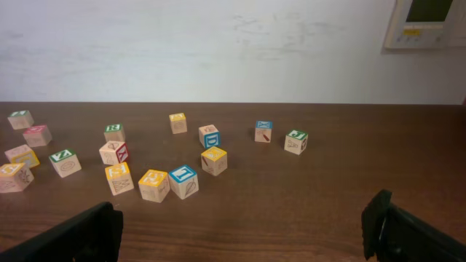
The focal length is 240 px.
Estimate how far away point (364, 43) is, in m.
0.557
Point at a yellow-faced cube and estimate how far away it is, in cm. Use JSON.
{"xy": [214, 163], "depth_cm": 36.6}
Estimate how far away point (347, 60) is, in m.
0.578
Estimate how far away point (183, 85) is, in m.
0.623
